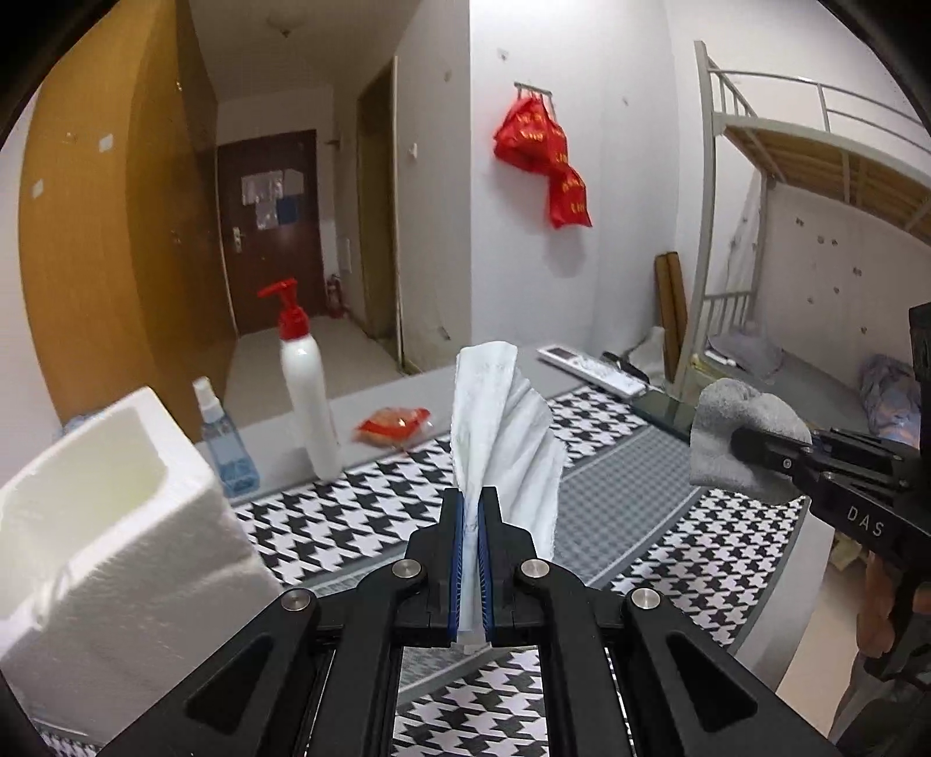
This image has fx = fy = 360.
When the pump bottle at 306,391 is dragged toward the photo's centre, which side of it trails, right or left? Left.
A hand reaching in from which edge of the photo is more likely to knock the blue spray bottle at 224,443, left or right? Left.
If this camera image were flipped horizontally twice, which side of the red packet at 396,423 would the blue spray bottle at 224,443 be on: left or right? Left.
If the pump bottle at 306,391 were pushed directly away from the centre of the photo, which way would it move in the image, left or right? Left.
